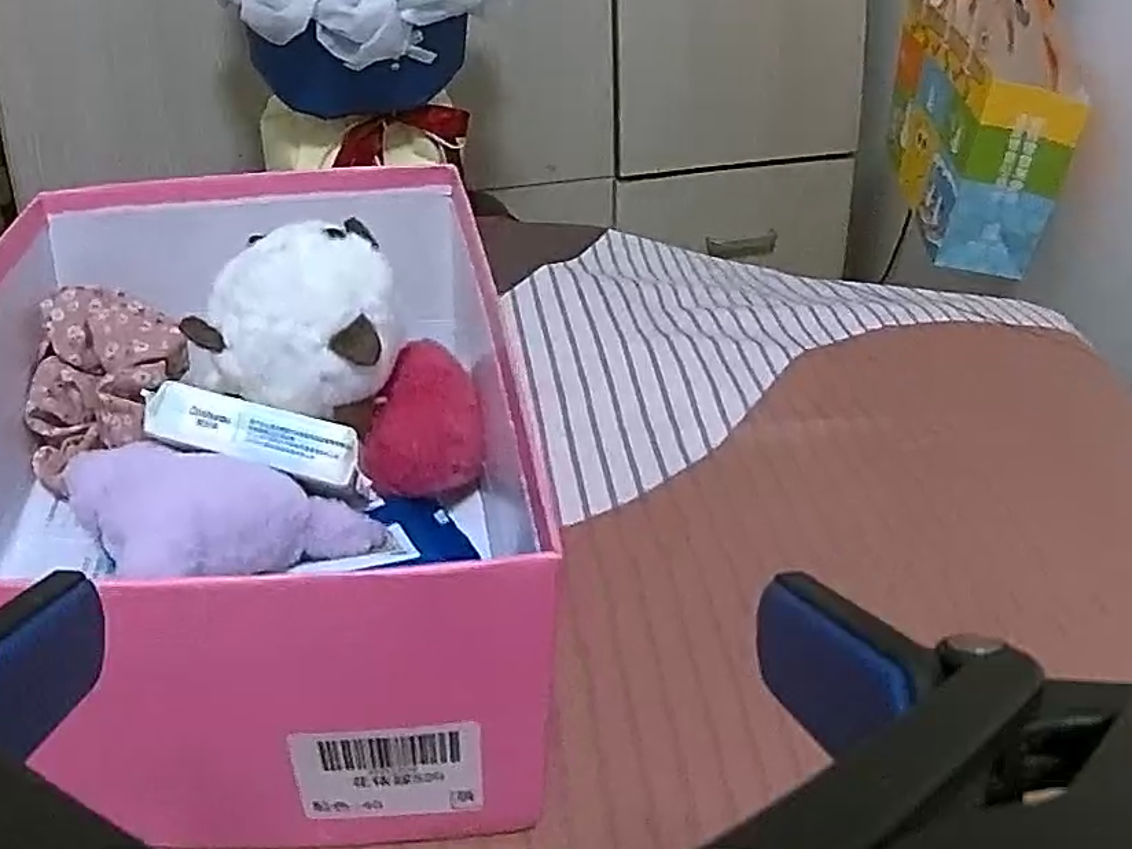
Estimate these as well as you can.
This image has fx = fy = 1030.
Q: To push the pink box at (x=190, y=705) off the nearer of the photo's left and right edges, which side of it do I poke, right or left?
A: right
Q: Suppose the image is cut down the middle and the two halves trade places. Would the white plush at (x=307, y=320) then sit in the left-hand half?
A: no
